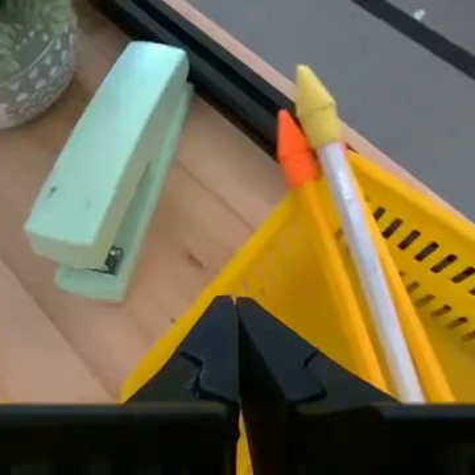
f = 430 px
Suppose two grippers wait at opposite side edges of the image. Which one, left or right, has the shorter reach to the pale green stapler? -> left
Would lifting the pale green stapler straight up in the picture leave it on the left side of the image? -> yes
